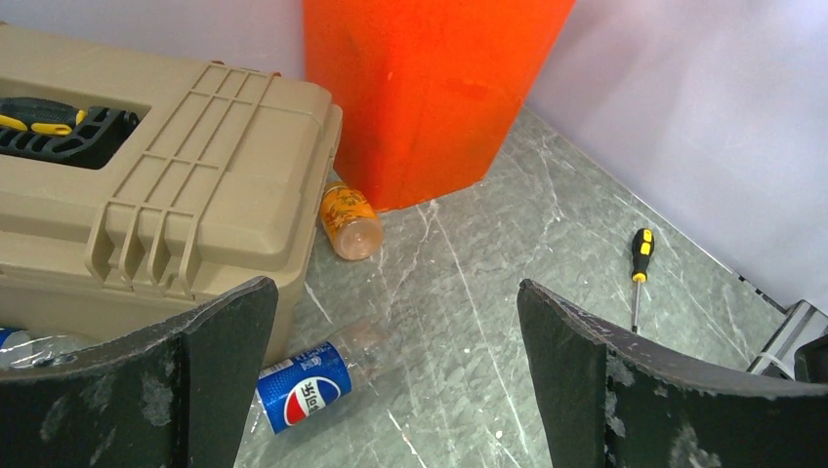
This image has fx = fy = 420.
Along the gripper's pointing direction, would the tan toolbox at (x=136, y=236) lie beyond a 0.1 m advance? nope
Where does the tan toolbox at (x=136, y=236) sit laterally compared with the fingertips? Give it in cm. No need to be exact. left by 17 cm
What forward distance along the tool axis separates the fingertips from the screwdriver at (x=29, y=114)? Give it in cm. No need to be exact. 17 cm
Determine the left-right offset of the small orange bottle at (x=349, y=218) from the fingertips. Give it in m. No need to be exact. left by 0.07 m
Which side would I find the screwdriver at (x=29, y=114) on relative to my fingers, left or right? left
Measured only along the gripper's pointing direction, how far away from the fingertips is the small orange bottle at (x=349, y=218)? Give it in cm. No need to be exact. 24 cm
